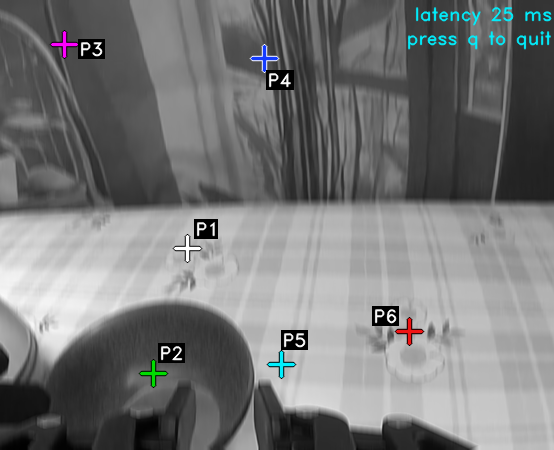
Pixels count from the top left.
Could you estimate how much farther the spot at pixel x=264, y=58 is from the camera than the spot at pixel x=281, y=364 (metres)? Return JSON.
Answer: {"answer_m": 0.167}
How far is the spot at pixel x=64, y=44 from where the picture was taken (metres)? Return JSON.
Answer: {"answer_m": 0.449}
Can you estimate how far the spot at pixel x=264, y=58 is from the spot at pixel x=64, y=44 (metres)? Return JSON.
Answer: {"answer_m": 0.249}
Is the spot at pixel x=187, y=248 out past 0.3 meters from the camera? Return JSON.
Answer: {"answer": true}
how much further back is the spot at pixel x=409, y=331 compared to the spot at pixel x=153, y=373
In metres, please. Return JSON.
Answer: {"answer_m": 0.058}
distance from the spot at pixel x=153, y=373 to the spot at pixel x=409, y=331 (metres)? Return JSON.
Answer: {"answer_m": 0.174}
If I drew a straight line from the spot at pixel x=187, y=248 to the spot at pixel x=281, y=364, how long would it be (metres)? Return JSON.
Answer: {"answer_m": 0.168}
